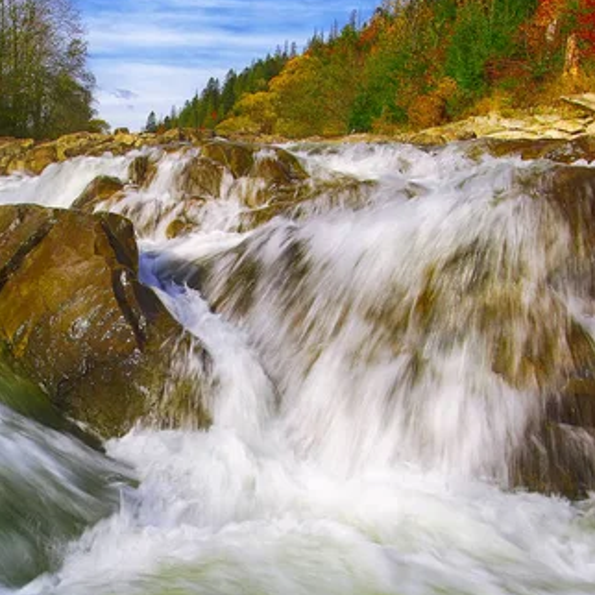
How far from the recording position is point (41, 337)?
544 cm

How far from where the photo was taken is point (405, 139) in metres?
18.1

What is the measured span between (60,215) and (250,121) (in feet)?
178

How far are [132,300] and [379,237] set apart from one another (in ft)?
6.66

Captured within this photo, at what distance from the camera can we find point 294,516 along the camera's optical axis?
4437mm

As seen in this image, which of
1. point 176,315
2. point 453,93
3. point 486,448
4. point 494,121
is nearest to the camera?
point 486,448

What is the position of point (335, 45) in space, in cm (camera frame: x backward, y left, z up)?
(-5014, -231, 1575)

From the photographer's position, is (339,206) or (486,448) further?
(339,206)

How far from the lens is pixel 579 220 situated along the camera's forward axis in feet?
18.5

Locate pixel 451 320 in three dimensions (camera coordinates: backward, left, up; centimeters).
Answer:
(-540, -106, -17)

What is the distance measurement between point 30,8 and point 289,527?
120 feet

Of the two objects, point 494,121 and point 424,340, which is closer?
point 424,340

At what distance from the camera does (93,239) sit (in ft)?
19.2

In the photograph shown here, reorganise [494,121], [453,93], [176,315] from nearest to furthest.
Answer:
1. [176,315]
2. [494,121]
3. [453,93]

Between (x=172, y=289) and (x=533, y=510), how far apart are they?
3629 millimetres

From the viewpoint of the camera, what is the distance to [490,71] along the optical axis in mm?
25667

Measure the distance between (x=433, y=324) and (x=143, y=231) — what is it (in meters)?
4.77

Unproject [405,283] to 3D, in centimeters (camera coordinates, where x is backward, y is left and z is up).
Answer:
(-577, -79, 9)

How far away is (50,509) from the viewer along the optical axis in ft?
13.4

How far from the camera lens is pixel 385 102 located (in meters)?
30.1

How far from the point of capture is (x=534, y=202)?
5.73 m

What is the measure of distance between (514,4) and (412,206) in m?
22.0

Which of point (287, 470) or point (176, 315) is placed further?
point (176, 315)
